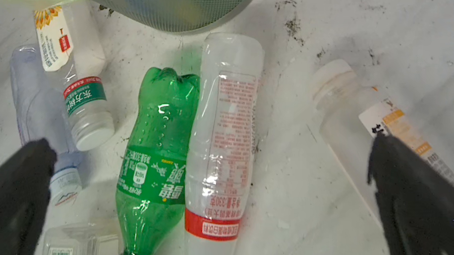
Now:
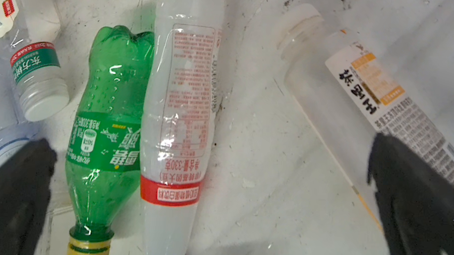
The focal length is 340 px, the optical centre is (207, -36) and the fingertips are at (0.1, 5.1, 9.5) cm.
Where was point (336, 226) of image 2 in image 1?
out of view
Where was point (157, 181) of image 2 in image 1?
[202, 216]
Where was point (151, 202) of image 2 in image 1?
[195, 235]
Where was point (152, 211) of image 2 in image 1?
[196, 244]
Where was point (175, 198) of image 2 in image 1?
[218, 233]
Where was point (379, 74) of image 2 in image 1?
[408, 130]
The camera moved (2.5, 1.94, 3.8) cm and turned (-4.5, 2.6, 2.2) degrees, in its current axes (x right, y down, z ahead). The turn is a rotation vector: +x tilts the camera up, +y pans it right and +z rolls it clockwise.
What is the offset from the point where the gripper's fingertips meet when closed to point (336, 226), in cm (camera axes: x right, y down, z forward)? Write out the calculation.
Same point in image 1: out of view, so can't triangulate
Depth by eye ~ 22.0 cm
Right of the camera ~ 8.3 cm
Down from the camera ~ 15.9 cm
From the fingertips = (right, down, depth) - fingertips = (8.3, 15.9, 22.0) - (0.1, 5.1, 9.5) = (8.2, 10.8, 12.5) cm
Between the fingers? no
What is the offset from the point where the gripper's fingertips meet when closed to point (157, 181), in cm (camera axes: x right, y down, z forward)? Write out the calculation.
Same point in image 1: (202, 216)
Lens distortion: small
Corrected for the turn = (202, 216) rotated by (4.5, -2.6, -2.2) degrees = (196, 177)
Shift in x = 196 - 157 = 39 px
Pixels from centre = 196 - 207 = -11 px
Depth = (focal length * move right - pixels from centre * move ahead) / shift = (340 * 2.5 - (-11) * 3.8) / 39 = (850 - (-41.8)) / 39 = 891.8 / 39 = 22.9 cm
Right of the camera ~ -3.4 cm
Down from the camera ~ 13.7 cm
From the fingertips = (right, down, depth) - fingertips = (-3.4, 13.7, 22.9) - (0.1, 5.1, 9.5) = (-3.5, 8.6, 13.4) cm
Between the fingers? no
